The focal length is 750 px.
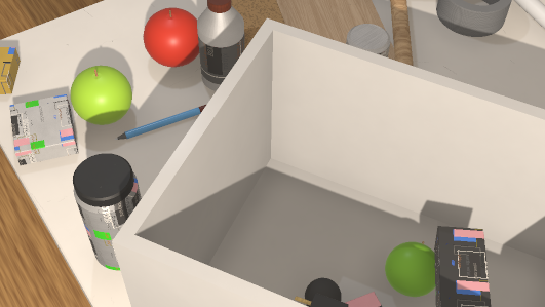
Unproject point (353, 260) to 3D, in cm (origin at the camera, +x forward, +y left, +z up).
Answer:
(85.3, -9.3, -12.3)

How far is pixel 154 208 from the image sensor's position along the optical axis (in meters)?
0.638

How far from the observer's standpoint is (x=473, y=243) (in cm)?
76.3

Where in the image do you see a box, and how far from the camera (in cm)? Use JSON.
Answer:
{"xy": [464, 302], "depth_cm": 70.7}

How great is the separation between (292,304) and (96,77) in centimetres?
47.4

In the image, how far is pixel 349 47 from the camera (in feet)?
2.484

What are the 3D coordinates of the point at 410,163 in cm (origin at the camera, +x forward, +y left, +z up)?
(83.3, -15.5, -1.2)

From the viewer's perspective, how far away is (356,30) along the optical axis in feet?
2.949

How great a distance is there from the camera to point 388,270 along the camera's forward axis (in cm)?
80.1

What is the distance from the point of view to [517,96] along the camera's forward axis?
3.352ft

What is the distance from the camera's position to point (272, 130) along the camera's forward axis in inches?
35.40

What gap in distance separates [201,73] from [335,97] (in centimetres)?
27.2

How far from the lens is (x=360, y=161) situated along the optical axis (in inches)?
34.21

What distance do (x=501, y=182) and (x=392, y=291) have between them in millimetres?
170
